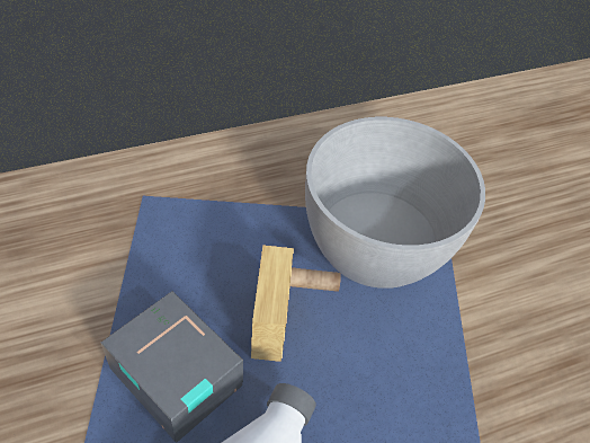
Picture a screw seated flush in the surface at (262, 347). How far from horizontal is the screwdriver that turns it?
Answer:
~0°
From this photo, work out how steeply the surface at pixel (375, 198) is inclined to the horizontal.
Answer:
~1°
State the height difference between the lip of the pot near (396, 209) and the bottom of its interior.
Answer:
~7 centimeters
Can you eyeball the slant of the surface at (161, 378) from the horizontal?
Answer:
~0°
